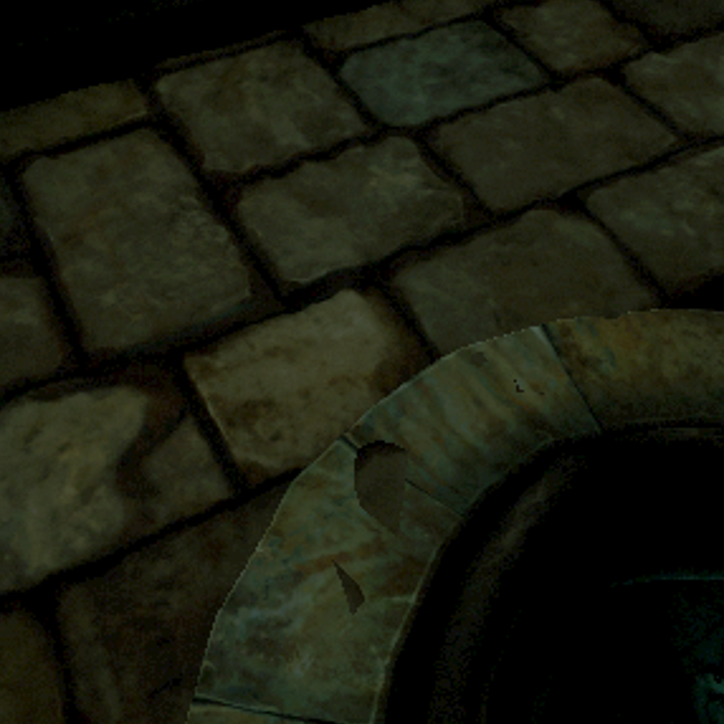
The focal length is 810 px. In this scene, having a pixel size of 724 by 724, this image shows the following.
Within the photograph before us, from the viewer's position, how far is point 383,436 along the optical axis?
1173 mm

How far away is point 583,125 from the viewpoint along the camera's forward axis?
1645 millimetres

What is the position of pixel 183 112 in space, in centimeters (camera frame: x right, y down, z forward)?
(-37, -51, 160)

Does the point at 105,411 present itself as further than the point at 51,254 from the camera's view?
No

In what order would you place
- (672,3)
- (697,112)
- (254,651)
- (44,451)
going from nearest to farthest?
(254,651), (44,451), (697,112), (672,3)

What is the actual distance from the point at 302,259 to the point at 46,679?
2.48 ft

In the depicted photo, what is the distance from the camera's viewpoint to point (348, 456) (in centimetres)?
115

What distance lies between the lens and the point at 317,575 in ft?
3.41

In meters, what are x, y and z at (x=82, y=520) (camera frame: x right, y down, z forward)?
(-0.38, 0.21, 1.06)

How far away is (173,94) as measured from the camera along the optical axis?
1639mm

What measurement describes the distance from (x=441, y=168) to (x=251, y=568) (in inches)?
34.1

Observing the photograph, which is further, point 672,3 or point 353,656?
point 672,3

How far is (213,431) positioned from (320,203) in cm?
51

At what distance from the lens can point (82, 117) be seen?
1.58m

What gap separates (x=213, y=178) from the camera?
4.90ft

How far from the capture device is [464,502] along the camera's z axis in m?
1.12

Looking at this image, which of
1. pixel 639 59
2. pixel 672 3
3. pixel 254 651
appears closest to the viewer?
pixel 254 651

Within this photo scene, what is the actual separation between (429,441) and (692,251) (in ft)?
1.99

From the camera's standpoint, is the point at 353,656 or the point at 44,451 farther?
the point at 44,451

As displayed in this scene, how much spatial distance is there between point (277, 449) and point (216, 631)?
10.6 inches

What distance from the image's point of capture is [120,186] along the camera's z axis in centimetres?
147

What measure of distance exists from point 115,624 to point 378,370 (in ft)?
1.72

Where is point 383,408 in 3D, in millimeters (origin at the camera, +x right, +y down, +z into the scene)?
(23, 67, 1201)
